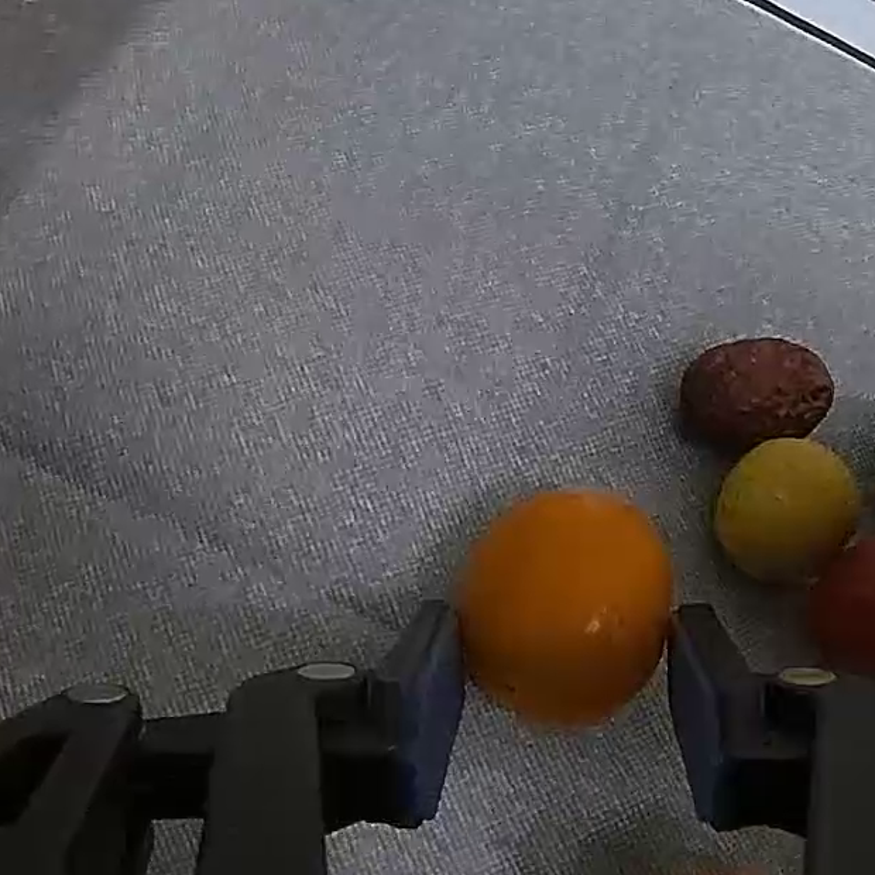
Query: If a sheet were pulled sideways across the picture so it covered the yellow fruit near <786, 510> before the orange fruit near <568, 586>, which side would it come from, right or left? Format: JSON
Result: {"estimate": "right"}
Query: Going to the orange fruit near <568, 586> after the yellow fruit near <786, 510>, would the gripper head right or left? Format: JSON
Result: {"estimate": "left"}
